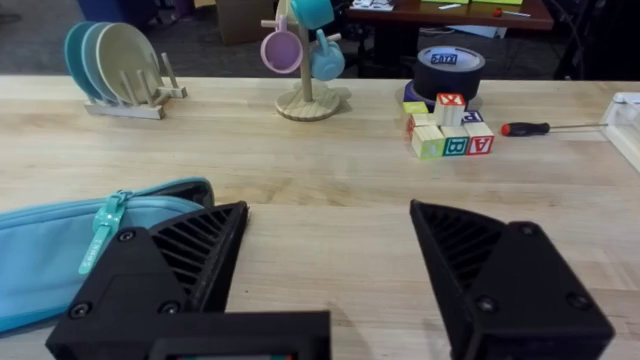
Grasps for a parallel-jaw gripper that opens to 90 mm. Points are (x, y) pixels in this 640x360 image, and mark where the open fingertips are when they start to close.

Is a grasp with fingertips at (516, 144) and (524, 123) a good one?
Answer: Yes

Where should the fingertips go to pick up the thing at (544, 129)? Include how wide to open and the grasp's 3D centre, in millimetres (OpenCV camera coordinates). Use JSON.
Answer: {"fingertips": [[501, 122], [516, 144]], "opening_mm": 54, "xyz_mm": [250, -57, 496]}

